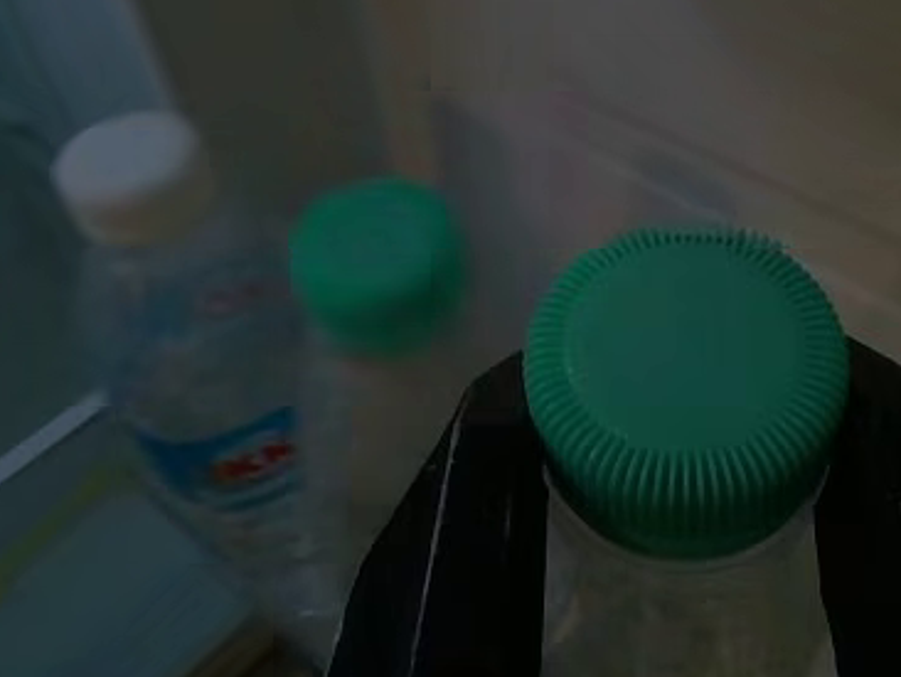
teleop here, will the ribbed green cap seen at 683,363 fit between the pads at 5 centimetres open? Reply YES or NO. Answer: YES.
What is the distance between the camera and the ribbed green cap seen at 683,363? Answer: 8.6 centimetres.
